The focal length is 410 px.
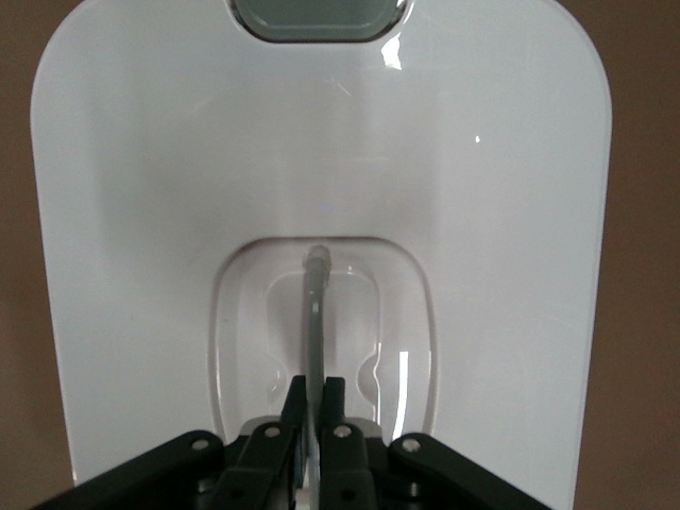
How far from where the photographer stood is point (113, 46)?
15.0 centimetres

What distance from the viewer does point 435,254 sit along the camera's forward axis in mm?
163

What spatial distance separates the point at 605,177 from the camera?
0.159 metres

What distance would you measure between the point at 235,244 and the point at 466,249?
9.2 cm

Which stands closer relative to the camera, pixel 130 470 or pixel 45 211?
pixel 130 470

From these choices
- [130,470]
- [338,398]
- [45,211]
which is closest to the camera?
[130,470]

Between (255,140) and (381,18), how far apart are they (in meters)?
0.063

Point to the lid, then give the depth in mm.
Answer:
(138, 214), 162 mm

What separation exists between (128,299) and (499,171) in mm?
157

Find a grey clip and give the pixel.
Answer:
(320, 14)

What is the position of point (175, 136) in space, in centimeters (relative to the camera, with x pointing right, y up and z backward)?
(-6.4, 4.7, -15.6)

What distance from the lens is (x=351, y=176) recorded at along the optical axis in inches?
6.23

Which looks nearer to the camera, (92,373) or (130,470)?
(130,470)

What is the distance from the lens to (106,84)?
15.3cm

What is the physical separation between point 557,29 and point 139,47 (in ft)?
0.498

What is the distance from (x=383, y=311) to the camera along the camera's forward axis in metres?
0.168

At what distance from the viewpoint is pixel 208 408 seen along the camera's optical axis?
0.178 meters

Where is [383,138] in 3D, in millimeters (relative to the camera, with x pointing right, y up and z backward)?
(15, 46, -155)

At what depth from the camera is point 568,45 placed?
148 millimetres
